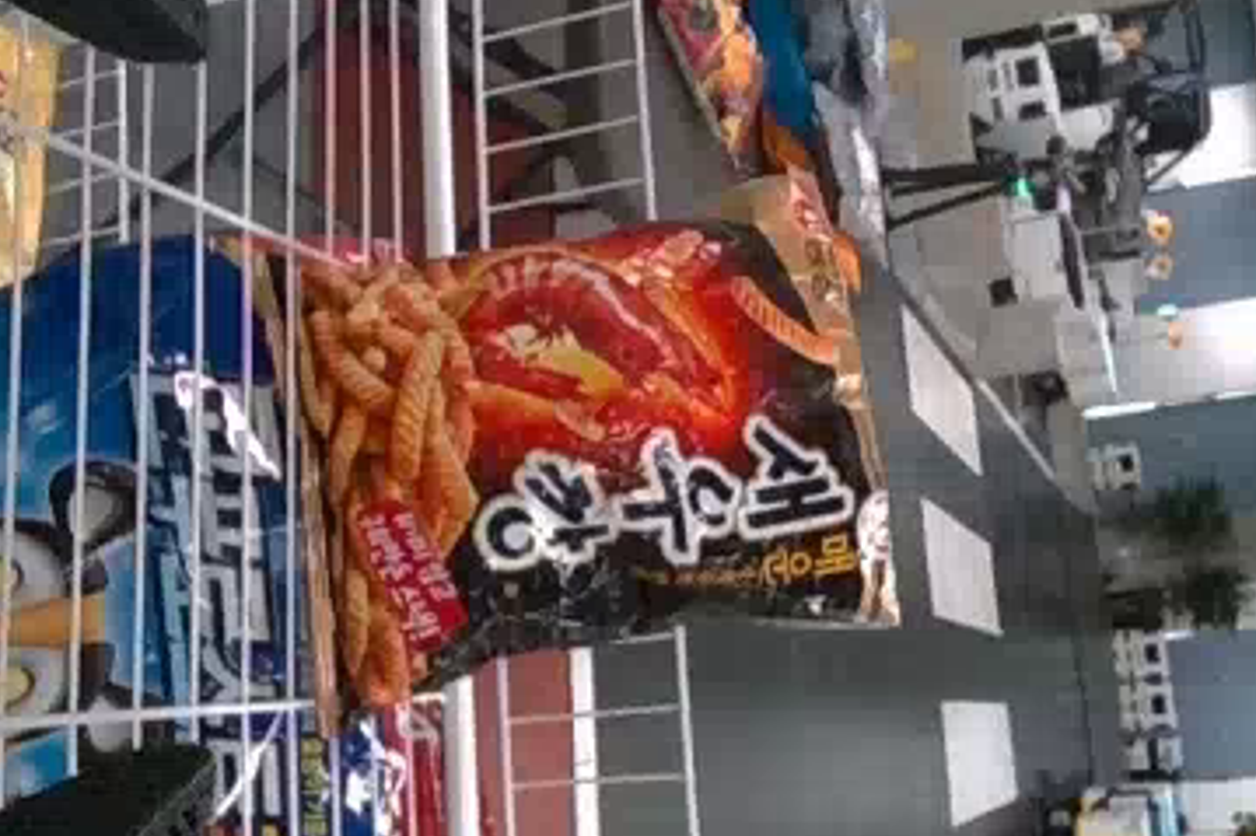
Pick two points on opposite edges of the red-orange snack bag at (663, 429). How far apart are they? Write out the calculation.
True size ≈ 19.3 cm
Edges: (318, 488), (863, 396)
Size in pixels = √((863 - 318)² + (488 - 396)²) = 553 px
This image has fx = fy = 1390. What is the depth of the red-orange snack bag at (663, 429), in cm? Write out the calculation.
Distance from the camera = focal length · true size / size in pixels = 1390 · 19.3 / 553 = 48.5 cm
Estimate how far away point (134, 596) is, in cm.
49.9
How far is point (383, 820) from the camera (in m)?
0.534
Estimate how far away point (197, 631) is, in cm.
50.3
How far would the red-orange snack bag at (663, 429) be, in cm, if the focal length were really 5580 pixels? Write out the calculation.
Distance from the camera = focal length · true size / size in pixels = 5580 · 19.3 / 553 = 194.7 cm
